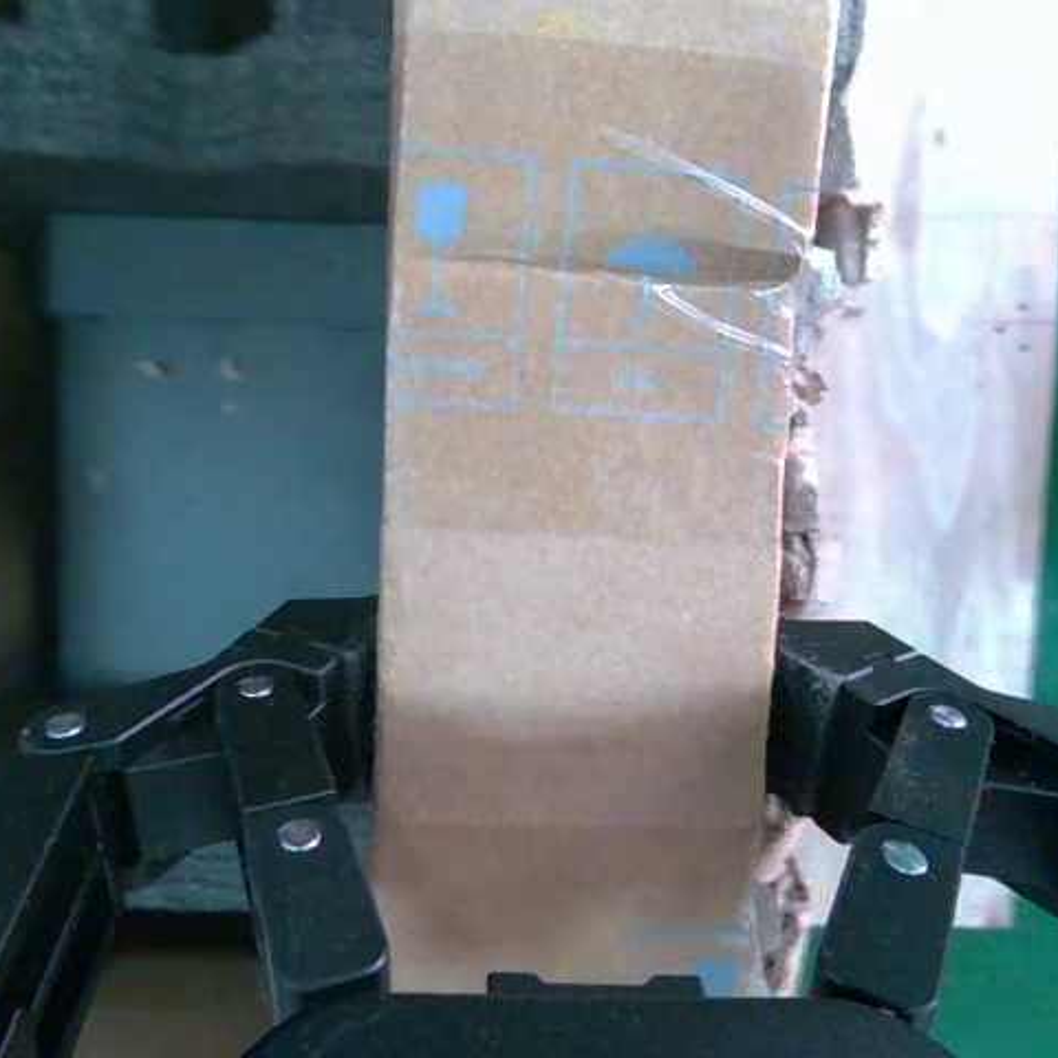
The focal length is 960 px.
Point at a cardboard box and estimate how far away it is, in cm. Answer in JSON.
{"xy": [611, 122], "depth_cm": 12.1}
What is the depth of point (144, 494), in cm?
40.7
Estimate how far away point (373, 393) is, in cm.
40.0
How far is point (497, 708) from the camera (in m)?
0.127
